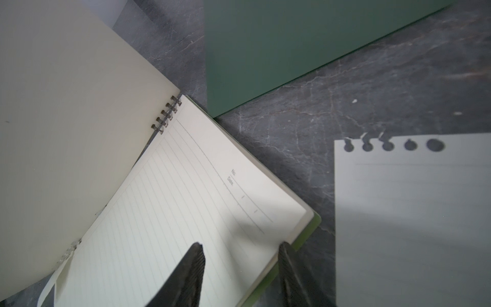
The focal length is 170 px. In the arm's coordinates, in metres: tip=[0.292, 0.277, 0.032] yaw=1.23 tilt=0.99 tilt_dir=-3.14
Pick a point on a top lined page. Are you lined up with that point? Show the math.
Top lined page: at (195, 192)
Spot straight below the gripper: (254, 249)
Gap right in the picture: about -0.052 m
Gap up in the picture: about 0.039 m
Picture right, in the arm's axes = (cos(yaw), sin(yaw)) = (cos(1.23), sin(1.23)) = (0.334, 0.942)
Picture up, in the arm's axes = (-sin(yaw), cos(yaw)) = (-0.942, 0.334)
Move = gap right * picture right + gap up * picture up = -0.052 * (0.334, 0.942) + 0.039 * (-0.942, 0.334) = (-0.054, -0.036) m
Goal = tip + move = (0.292, 0.277) + (-0.054, -0.036) = (0.238, 0.241) m
Length of the move = sqrt((-0.054)^2 + (-0.036)^2) = 0.065 m
Lined up (within 0.02 m)? 0.065 >= 0.02, so no
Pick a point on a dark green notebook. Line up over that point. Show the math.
Dark green notebook: at (270, 41)
Spot straight below the gripper: (254, 249)
Gap right in the picture: about 0.024 m
Gap up in the picture: about 0.171 m
Picture right, in the arm's axes = (cos(yaw), sin(yaw)) = (cos(1.23), sin(1.23)) = (0.334, 0.942)
Picture up, in the arm's axes = (-sin(yaw), cos(yaw)) = (-0.942, 0.334)
Move = gap right * picture right + gap up * picture up = 0.024 * (0.334, 0.942) + 0.171 * (-0.942, 0.334) = (-0.153, 0.080) m
Goal = tip + move = (0.292, 0.277) + (-0.153, 0.080) = (0.139, 0.357) m
Length of the move = sqrt((-0.153)^2 + 0.080^2) = 0.173 m
Lined up before moving (within 0.02 m)? 0.173 >= 0.02, so no
